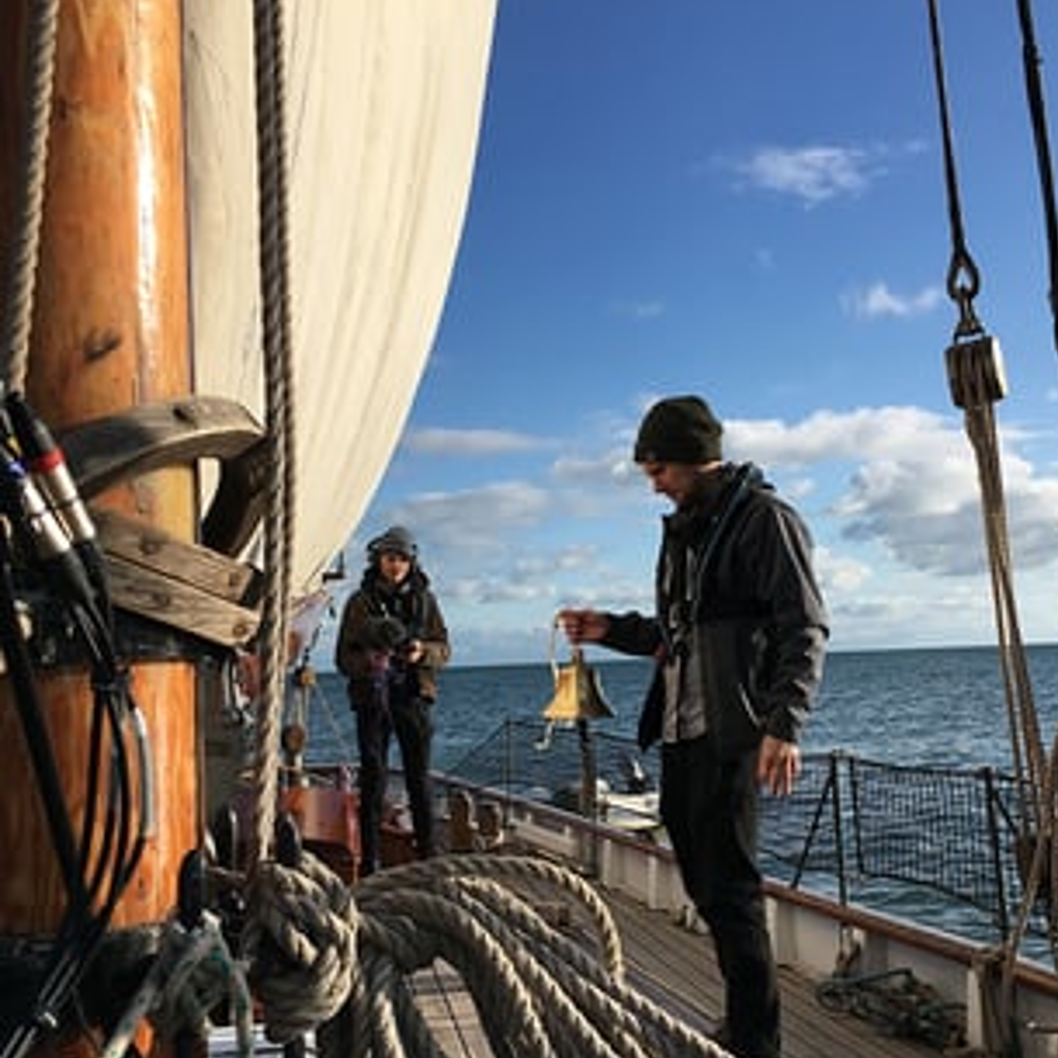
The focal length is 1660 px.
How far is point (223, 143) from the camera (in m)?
3.743
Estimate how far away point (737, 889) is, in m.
4.513
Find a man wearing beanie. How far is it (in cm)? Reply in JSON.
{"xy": [719, 688], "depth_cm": 453.3}
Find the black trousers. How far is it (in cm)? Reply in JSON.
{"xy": [726, 886], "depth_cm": 452.0}
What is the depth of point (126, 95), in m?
2.655
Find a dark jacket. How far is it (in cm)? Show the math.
Pixel: (737, 612)
Opposite edges: (733, 466), (740, 751)
Size in pixels = √((740 − 733)² + (751 − 466)²) = 285 px
Actual size ≈ 78.3 cm
Depth = focal length × actual size ÷ size in pixels = 1660 × 78.3 ÷ 285 = 456.1 cm
